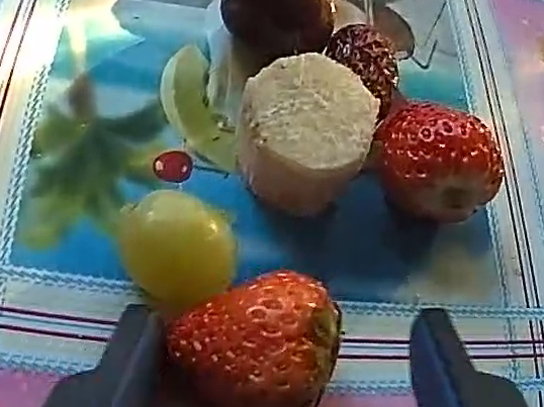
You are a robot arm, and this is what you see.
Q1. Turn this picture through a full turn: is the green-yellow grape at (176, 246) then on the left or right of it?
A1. Left.

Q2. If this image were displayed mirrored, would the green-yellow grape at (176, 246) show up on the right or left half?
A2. Right.

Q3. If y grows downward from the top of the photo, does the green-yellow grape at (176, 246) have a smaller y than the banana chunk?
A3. No.

